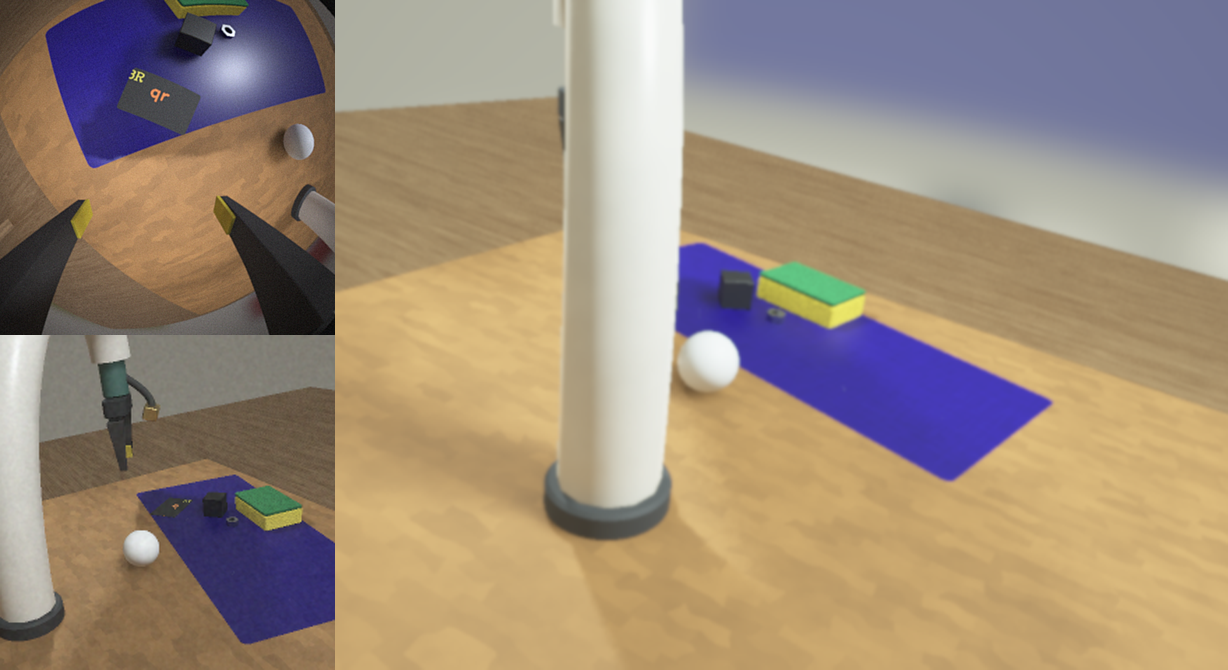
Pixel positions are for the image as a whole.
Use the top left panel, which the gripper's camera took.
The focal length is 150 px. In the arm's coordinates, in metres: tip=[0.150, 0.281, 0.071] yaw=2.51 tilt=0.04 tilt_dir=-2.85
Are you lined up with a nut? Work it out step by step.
Nut: at (228, 31)
Where the gripper would land: (150, 166)
Error right in the image ≈ 0.115 m
Error up in the image ≈ 0.194 m
Image right, in the arm's axes = (cos(yaw), sin(yaw)) = (cos(2.51), sin(2.51)) = (-0.807, 0.590)
Image up, in the arm's axes = (-sin(yaw), cos(yaw)) = (-0.590, -0.807)
Move = error right × image right + error up × image up = 0.115 × (-0.807, 0.590) + 0.194 × (-0.590, -0.807) = (-0.207, -0.089) m
Target = tip + move = (0.150, 0.281) + (-0.207, -0.089) = (-0.057, 0.192) m
Length of the move = √((-0.207)² + (-0.089)²) = 0.225 m
Lined up (within 0.02 m)? 0.225 ≥ 0.02, so no
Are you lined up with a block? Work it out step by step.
Block: at (195, 34)
Where the gripper would land: (150, 166)
Error right in the image ≈ 0.050 m
Error up in the image ≈ 0.150 m
Image right, in the arm's axes = (cos(yaw), sin(yaw)) = (cos(2.51), sin(2.51)) = (-0.807, 0.590)
Image up, in the arm's axes = (-sin(yaw), cos(yaw)) = (-0.590, -0.807)
Move = error right × image right + error up × image up = 0.050 × (-0.807, 0.590) + 0.150 × (-0.590, -0.807) = (-0.129, -0.092) m
Target = tip + move = (0.150, 0.281) + (-0.129, -0.092) = (0.021, 0.189) m
Length of the move = √((-0.129)² + (-0.092)²) = 0.158 m
Lined up (within 0.02 m)? 0.158 ≥ 0.02, so no
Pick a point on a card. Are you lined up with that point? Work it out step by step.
Card: at (159, 100)
Where the gripper would land: (150, 166)
Error right in the image ≈ 0.014 m
Error up in the image ≈ 0.078 m
Image right, in the arm's axes = (cos(yaw), sin(yaw)) = (cos(2.51), sin(2.51)) = (-0.807, 0.590)
Image up, in the arm's axes = (-sin(yaw), cos(yaw)) = (-0.590, -0.807)
Move = error right × image right + error up × image up = 0.014 × (-0.807, 0.590) + 0.078 × (-0.590, -0.807) = (-0.057, -0.055) m
Target = tip + move = (0.150, 0.281) + (-0.057, -0.055) = (0.093, 0.226) m
Length of the move = √((-0.057)² + (-0.055)²) = 0.079 m
Lined up (within 0.02 m)? 0.079 ≥ 0.02, so no
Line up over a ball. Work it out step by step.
Ball: at (298, 141)
Where the gripper would land: (150, 166)
Error right in the image ≈ 0.207 m
Error up in the image ≈ 0.042 m
Image right, in the arm's axes = (cos(yaw), sin(yaw)) = (cos(2.51), sin(2.51)) = (-0.807, 0.590)
Image up, in the arm's axes = (-sin(yaw), cos(yaw)) = (-0.590, -0.807)
Move = error right × image right + error up × image up = 0.207 × (-0.807, 0.590) + 0.042 × (-0.590, -0.807) = (-0.192, 0.088) m
Target = tip + move = (0.150, 0.281) + (-0.192, 0.088) = (-0.042, 0.369) m
Length of the move = √((-0.192)² + 0.088²) = 0.211 m
Lined up before moving (within 0.02 m)? 0.211 ≥ 0.02, so no
